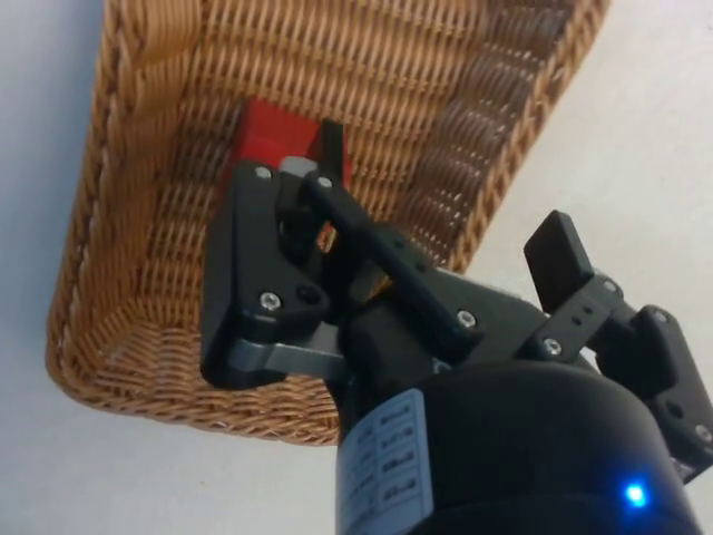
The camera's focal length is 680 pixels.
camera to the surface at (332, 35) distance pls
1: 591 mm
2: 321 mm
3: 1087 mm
2: 321 mm
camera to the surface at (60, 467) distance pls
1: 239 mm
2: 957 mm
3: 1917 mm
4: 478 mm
4: 478 mm
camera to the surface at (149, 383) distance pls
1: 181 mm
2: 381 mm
2: 381 mm
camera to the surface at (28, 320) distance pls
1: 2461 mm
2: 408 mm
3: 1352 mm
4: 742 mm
2: 408 mm
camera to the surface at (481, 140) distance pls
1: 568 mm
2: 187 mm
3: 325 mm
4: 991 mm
3: 325 mm
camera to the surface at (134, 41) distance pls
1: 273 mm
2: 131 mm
1: 273 mm
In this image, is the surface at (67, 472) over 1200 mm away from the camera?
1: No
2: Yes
1: No
